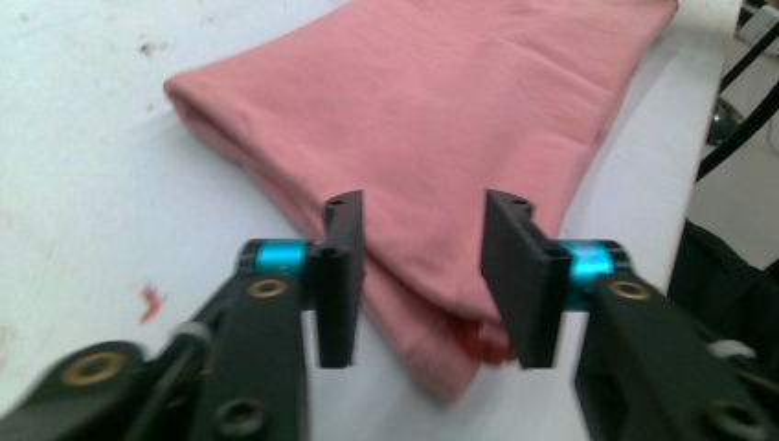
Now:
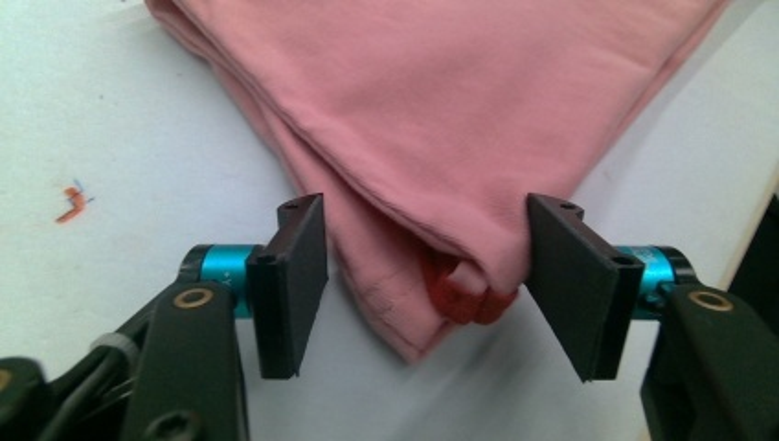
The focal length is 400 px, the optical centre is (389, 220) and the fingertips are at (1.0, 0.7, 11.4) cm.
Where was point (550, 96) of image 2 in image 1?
[521, 173]
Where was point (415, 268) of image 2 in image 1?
[443, 325]
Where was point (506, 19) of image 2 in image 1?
[479, 114]
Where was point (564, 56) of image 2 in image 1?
[525, 141]
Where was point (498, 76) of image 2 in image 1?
[482, 160]
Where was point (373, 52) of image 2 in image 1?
[383, 149]
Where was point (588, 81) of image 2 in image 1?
[546, 161]
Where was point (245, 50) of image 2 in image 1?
[272, 148]
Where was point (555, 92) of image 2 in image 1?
[524, 170]
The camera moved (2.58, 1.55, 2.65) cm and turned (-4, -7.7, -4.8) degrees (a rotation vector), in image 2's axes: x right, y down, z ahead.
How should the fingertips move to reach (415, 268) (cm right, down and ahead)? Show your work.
Match in image 1: (443, 325)
Lens distortion: small
With the camera's turn undone = (443, 325) rotated by (4, 7.7, 4.8) degrees = (490, 304)
Disparity in x = 490 - 415 = 75 px
Pixels from centre = 490 - 389 = 101 px
Depth = (focal length · move right - pixels from centre · move ahead) / disparity = (400 · 2.58 - 101 · 2.65) / 75 = (1032 - 267.65) / 75 = 764.35 / 75 = 10.2 cm
Right of the camera = (x - centre x) · depth / focal length = (415 - 389) · 10.2 / 400 = 0.7 cm
Down from the camera = (y - centre y) · depth / focal length = (268 - 220) · 10.2 / 400 = 1.2 cm
From the fingertips = (right, down, depth) - fingertips = (0.7, 1.2, 10.2) - (1.0, 0.7, 11.4) = (-0.3, 0.5, -1.2) cm
Would the fingertips close on that exact spot? yes
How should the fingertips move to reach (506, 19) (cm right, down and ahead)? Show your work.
Match in image 1: (479, 114)
Lens distortion: small
With the camera's turn undone = (479, 114) rotated by (4, 7.7, 4.8) degrees = (551, 89)
Disparity in y = 89 - 19 = 70 px
Pixels from centre = 89 - 220 = -131 px
Depth = (focal length · move down - pixels from centre · move ahead) / disparity = (400 · 1.55 - (-131) · 2.65) / 70 = (620 - (-347.15)) / 70 = 967.15 / 70 = 13.8 cm
Right of the camera = (x - centre x) · depth / focal length = (506 - 389) · 13.8 / 400 = 4.0 cm
Down from the camera = (y - centre y) · depth / focal length = (19 - 220) · 13.8 / 400 = -6.9 cm
From the fingertips = (right, down, depth) - fingertips = (4.0, -6.9, 13.8) - (1.0, 0.7, 11.4) = (3.0, -7.6, 2.4) cm
Would the fingertips close on that exact spot? no
